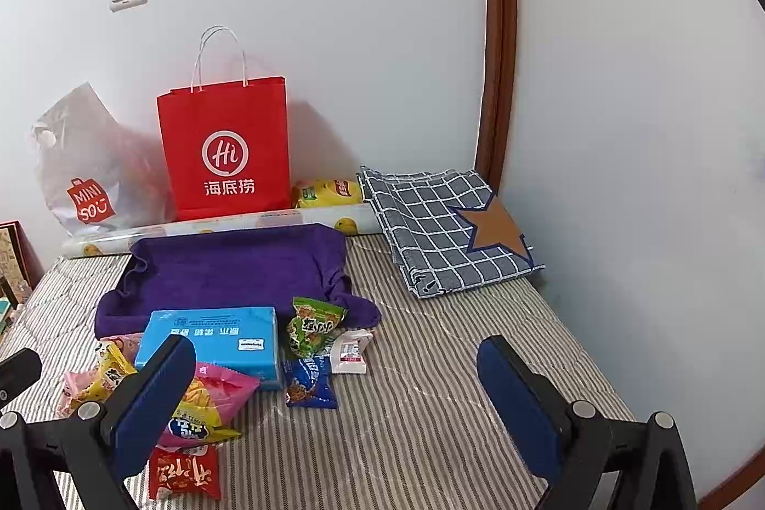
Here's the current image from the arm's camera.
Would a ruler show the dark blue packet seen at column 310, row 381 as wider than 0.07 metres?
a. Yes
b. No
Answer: b.
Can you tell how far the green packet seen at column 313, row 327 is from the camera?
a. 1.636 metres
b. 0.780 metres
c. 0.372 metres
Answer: c.
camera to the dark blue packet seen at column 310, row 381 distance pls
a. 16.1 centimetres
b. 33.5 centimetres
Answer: b.
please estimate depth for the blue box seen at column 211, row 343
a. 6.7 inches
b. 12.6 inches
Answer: b.
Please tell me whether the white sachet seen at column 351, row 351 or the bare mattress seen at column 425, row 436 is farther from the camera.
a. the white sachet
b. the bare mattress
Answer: a.
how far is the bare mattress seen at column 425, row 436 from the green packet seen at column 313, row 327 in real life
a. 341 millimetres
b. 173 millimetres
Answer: b.
